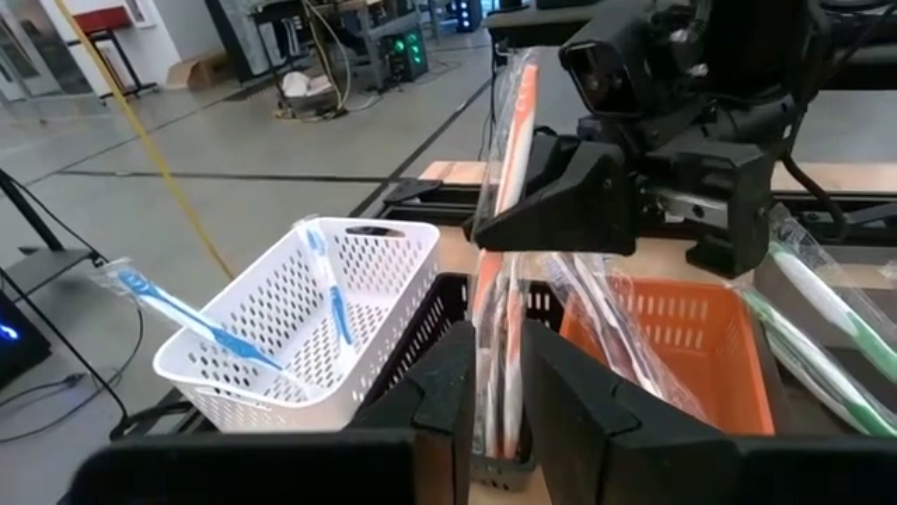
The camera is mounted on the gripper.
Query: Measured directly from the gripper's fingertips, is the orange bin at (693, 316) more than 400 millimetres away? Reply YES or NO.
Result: NO.
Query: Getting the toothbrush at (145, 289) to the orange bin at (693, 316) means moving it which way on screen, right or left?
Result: Right.
